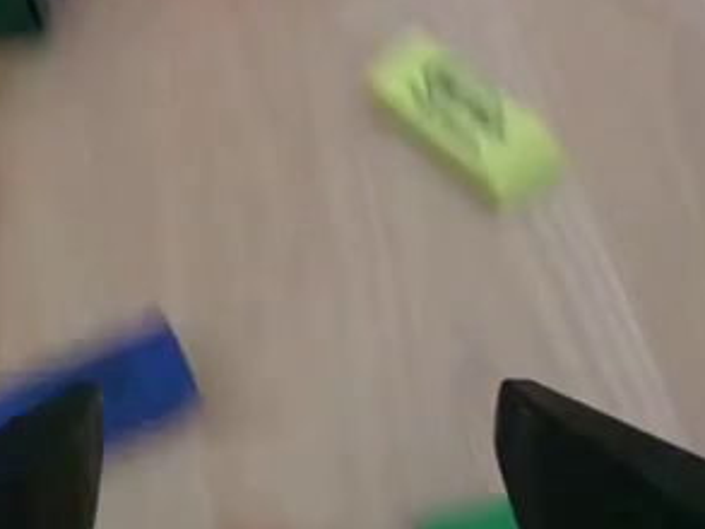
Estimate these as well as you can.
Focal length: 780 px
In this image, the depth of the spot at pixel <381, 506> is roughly 15.3 cm.
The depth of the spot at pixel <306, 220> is 18.5 cm.
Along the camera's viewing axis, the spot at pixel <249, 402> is 16.2 cm out.
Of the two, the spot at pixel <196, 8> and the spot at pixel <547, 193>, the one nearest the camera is the spot at pixel <547, 193>.
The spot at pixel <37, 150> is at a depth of 19.4 cm.
